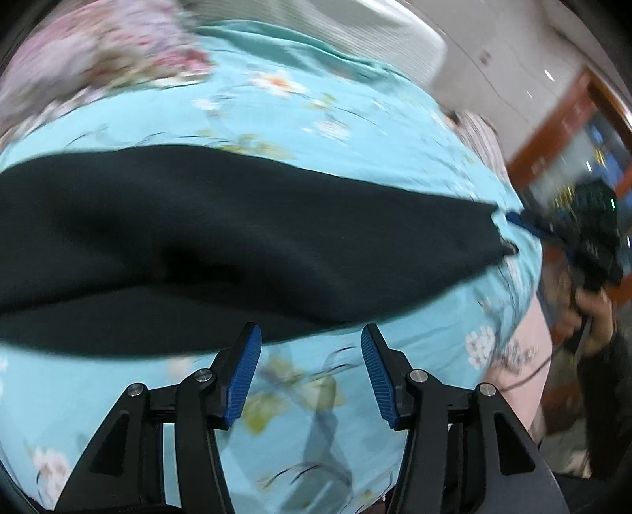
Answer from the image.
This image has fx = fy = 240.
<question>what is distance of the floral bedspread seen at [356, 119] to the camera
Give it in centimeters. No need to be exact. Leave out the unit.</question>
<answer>35</answer>
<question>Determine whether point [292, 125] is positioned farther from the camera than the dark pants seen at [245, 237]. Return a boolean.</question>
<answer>true</answer>
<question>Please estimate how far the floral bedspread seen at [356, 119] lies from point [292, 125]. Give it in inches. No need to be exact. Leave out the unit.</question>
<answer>5</answer>
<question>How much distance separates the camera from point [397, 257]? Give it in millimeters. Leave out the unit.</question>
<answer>222</answer>
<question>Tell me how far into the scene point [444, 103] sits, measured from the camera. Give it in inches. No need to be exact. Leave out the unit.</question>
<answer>43</answer>
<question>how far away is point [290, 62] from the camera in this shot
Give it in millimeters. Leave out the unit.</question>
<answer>387</answer>
